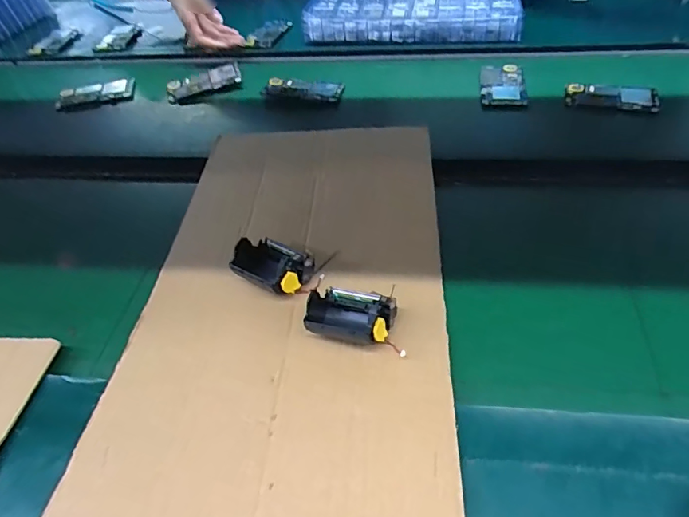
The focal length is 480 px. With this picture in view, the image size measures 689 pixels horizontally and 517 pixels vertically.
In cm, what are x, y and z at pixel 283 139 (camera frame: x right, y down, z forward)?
(-8.3, -16.3, 66.3)

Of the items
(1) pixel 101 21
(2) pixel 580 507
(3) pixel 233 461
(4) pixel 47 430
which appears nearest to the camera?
(2) pixel 580 507

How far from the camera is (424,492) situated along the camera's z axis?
33.7 cm

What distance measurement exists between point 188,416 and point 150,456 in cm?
3.8

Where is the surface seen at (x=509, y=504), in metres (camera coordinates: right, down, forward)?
(0.115, 0.172, 0.333)

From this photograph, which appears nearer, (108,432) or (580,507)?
(580,507)

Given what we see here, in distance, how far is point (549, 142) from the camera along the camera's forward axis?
646 mm

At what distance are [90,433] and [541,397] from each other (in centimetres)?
36.8

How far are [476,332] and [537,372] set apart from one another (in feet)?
0.203

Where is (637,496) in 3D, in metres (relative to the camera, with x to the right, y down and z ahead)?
(0.200, 0.162, 0.320)

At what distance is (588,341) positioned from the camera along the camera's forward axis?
1.373 feet

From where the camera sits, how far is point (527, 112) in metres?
0.683

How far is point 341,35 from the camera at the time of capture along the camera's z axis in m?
0.849

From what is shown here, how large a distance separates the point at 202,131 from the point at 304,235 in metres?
0.271

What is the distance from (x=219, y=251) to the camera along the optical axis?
1.736ft

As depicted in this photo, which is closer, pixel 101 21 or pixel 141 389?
pixel 141 389

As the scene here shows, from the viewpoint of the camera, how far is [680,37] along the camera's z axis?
3.303ft

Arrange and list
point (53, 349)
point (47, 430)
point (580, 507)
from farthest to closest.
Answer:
1. point (53, 349)
2. point (47, 430)
3. point (580, 507)

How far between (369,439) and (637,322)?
0.266 metres

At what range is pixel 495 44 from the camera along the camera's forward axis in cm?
84.1

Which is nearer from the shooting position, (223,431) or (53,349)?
(223,431)

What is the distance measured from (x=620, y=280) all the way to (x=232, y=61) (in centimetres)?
69.9

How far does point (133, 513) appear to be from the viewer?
347 millimetres
